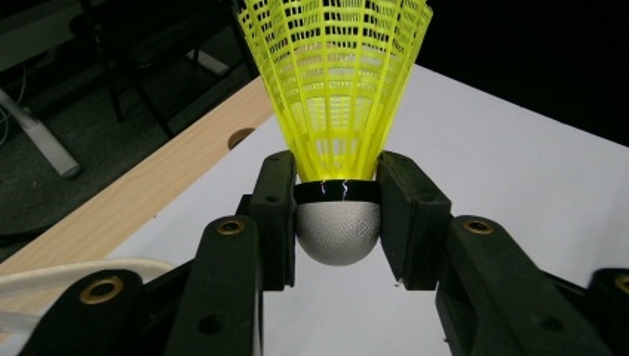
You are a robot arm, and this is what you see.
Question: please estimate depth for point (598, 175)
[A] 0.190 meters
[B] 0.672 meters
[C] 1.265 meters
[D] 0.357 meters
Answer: [D] 0.357 meters

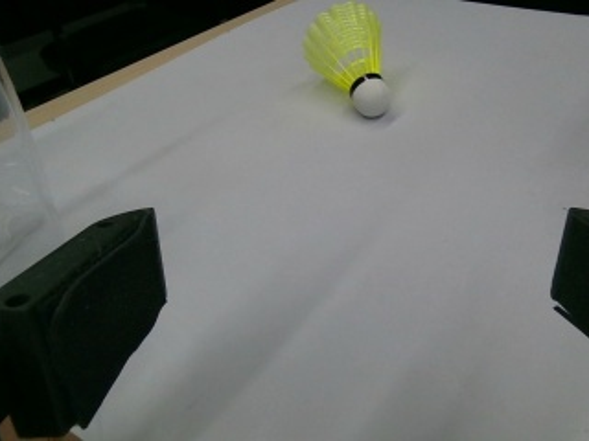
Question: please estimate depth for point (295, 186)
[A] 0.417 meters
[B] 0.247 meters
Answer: [B] 0.247 meters

